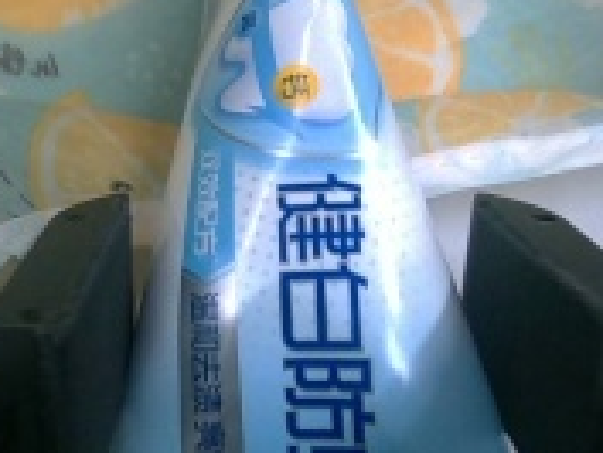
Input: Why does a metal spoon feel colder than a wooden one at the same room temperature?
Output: Metal conducts heat away from your hand faster than wood does.
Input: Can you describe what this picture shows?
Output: A shiny tube printed with Chinese characters sits between two gripper jaws, with a fruit-patterned material behind it.
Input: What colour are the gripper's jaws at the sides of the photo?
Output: Dark grey or black
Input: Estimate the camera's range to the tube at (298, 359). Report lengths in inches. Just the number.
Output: 3.0
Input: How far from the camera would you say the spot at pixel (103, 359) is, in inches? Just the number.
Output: 3.0
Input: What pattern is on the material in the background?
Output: Orange citrus slices
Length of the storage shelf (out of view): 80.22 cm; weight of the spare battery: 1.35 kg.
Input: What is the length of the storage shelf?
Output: The storage shelf is 80.22 cm long.
